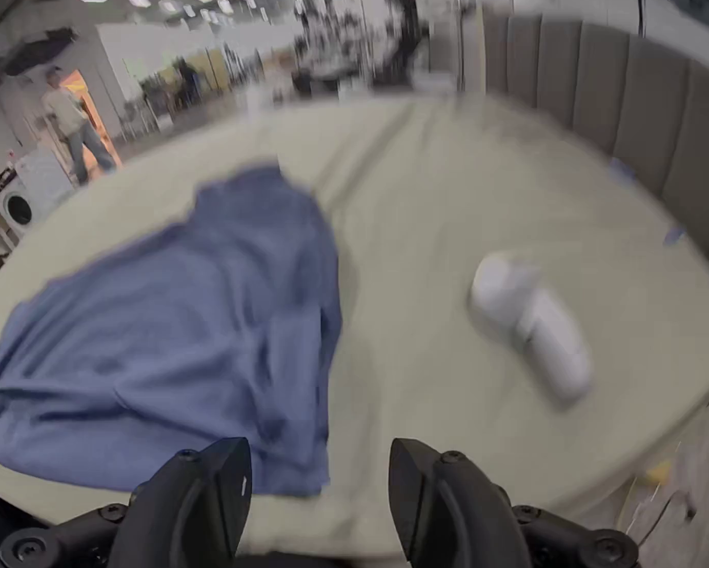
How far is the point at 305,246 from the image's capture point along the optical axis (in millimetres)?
280

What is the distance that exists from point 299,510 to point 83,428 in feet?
0.709

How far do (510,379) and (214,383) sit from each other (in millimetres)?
226

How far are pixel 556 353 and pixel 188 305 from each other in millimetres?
320

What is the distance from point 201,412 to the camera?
0.174 metres

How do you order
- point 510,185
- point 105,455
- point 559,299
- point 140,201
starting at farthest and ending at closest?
point 140,201 → point 510,185 → point 559,299 → point 105,455

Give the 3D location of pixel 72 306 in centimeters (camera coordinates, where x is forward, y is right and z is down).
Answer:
(27.6, -39.1, 1.6)

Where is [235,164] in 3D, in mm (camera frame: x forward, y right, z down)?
(541, -237, -254)

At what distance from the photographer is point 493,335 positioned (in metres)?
0.224

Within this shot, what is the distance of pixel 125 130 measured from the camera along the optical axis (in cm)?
459.8

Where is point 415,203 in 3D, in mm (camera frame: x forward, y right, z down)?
(363, 79, -102)

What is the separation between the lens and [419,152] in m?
0.487

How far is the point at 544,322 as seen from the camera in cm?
19.5

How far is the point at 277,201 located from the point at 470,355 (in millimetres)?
276

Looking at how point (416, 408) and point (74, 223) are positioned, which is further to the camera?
point (74, 223)

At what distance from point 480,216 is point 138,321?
410mm

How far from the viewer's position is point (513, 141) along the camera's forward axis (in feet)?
1.770

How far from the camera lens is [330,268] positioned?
0.869 feet

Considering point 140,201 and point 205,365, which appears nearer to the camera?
point 205,365

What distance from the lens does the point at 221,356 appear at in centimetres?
20.1

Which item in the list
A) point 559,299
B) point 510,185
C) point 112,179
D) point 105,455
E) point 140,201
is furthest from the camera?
point 112,179

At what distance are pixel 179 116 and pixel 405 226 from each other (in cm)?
714.3

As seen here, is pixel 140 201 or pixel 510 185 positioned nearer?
pixel 510 185
